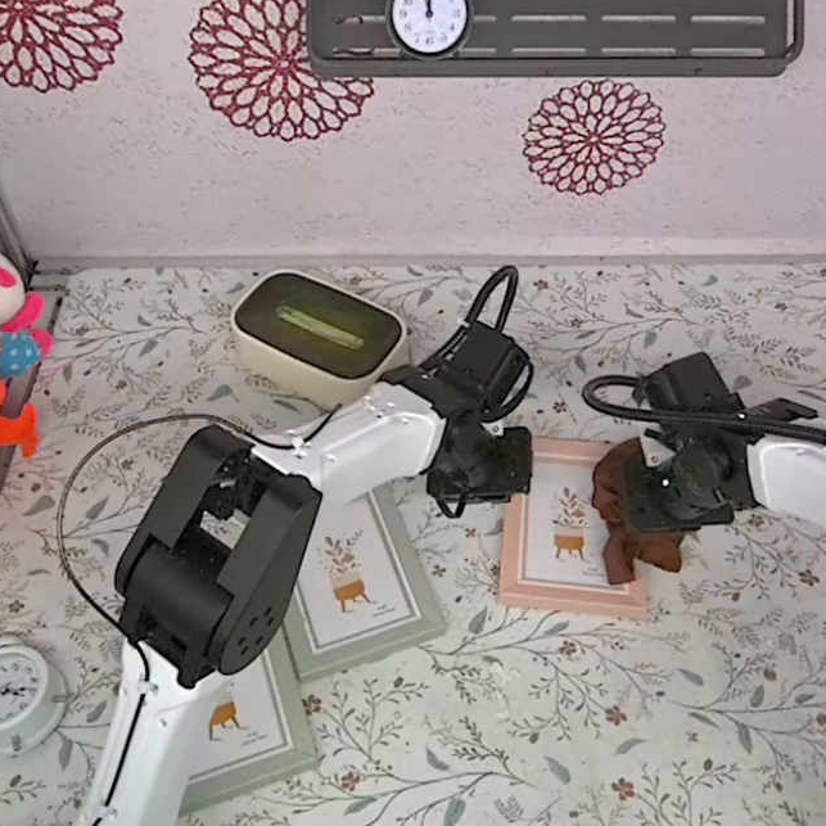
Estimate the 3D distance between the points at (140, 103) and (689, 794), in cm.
90.9
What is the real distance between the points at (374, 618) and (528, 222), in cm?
56.3
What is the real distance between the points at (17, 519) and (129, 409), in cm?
16.9
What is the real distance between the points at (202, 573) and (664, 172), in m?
0.831
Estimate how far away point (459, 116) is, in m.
1.121
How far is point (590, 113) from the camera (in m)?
1.122
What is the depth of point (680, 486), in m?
0.807
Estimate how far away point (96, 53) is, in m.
1.047
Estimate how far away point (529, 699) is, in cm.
88.5
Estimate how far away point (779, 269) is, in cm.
124.2
